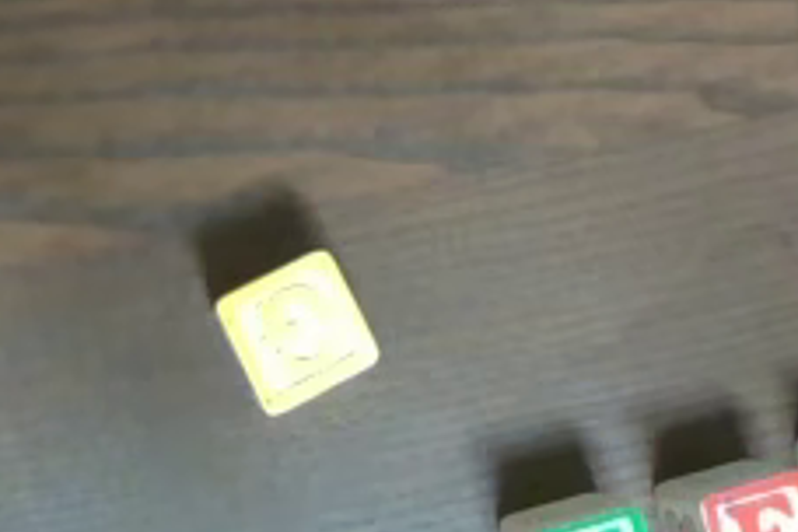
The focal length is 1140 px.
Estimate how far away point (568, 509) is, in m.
0.291
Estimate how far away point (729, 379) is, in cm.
31.7
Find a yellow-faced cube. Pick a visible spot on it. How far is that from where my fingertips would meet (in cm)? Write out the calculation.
Where the fingertips would meet: pixel (370, 519), depth ~ 9.5 cm
Yellow-faced cube: pixel (299, 337), depth ~ 27.0 cm
Ahead = object depth - fingertip depth = 27.0 - 9.5 = 17.5 cm
Right of the fingertips ~ -1.9 cm
Down from the fingertips ~ 1.9 cm
Distance = sqrt(ahead**2 + right**2 + down**2) = sqrt(17.5**2 + (-1.9)**2 + 1.9**2) = 17.7 cm
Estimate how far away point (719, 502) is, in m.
0.279
